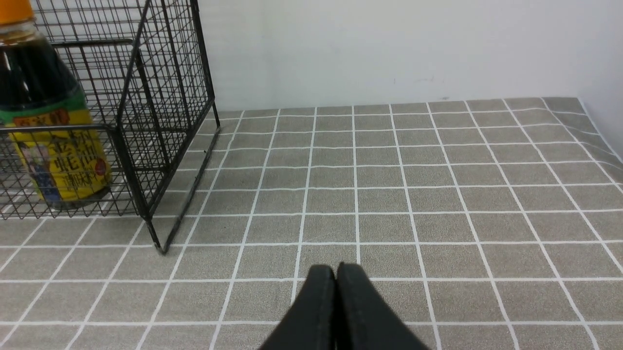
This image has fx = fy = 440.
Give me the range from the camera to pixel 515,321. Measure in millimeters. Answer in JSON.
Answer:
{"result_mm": 294}
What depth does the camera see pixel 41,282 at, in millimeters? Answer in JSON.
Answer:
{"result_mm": 347}
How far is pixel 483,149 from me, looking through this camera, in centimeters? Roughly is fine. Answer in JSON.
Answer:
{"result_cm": 48}
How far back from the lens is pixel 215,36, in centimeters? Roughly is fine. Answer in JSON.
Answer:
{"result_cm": 54}
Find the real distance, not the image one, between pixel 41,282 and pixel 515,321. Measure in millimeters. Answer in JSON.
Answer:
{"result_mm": 352}
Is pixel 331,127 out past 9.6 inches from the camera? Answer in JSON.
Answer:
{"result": true}
